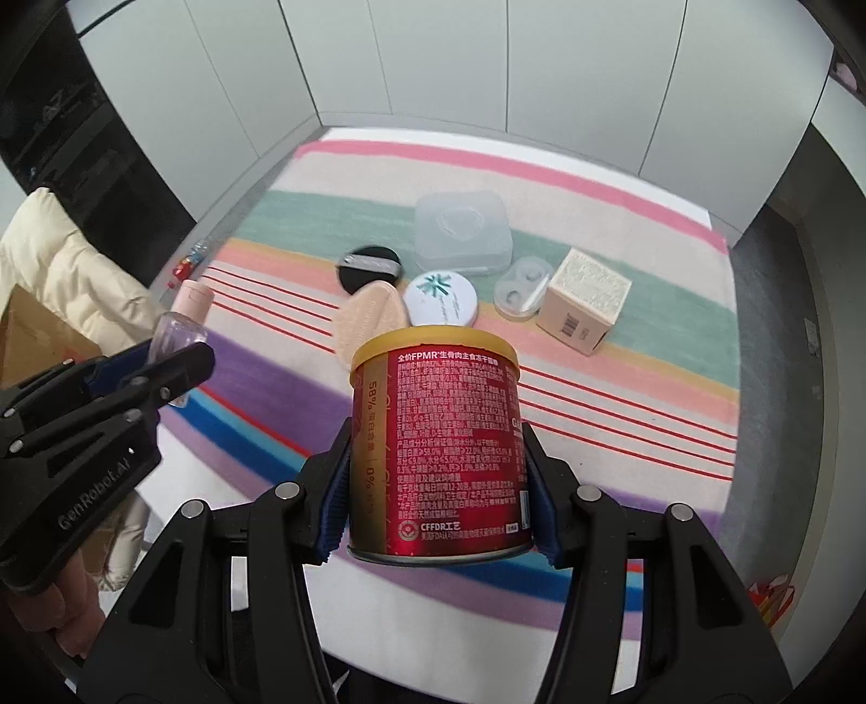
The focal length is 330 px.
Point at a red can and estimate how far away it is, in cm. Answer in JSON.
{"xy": [437, 492], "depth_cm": 7.2}
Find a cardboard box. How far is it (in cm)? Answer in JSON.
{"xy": [584, 297], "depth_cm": 19.8}
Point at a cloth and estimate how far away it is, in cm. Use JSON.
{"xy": [642, 416], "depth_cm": 20.9}
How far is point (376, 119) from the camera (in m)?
1.153
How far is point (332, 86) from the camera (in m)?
1.048
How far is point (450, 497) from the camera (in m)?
0.072
